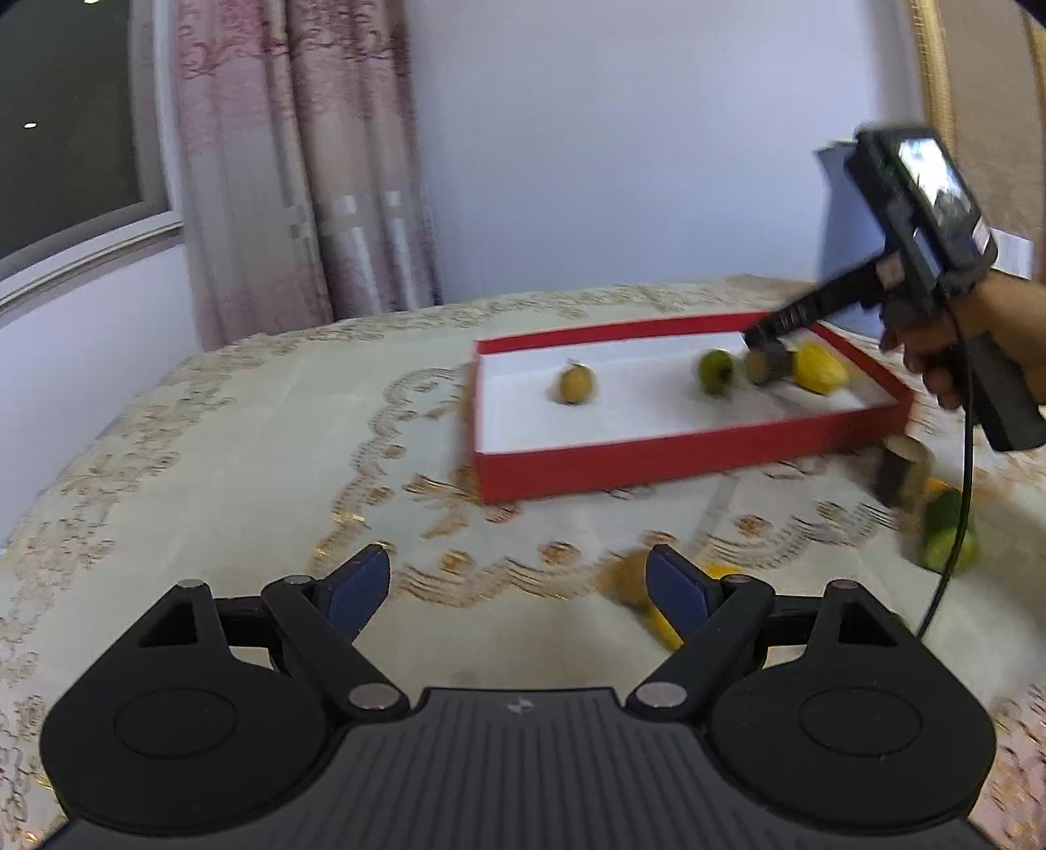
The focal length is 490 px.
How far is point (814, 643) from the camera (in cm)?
6.7
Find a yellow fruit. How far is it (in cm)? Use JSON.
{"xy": [818, 370], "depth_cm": 34.0}
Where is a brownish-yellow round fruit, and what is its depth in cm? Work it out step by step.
Position in the image: (575, 382)
Edge pixels: (576, 363), (576, 403)
Span in pixels = 403 - 363 = 40 px
Actual span ≈ 3.0 cm
Distance from the camera = focal length * actual span / span in pixels = 490 * 3.0 / 40 = 36.8 cm
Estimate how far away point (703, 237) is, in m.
1.067
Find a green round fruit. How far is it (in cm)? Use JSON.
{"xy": [717, 364], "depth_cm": 34.2}
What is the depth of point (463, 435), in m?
0.354
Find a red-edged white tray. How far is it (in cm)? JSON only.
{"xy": [550, 452], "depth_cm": 26.1}
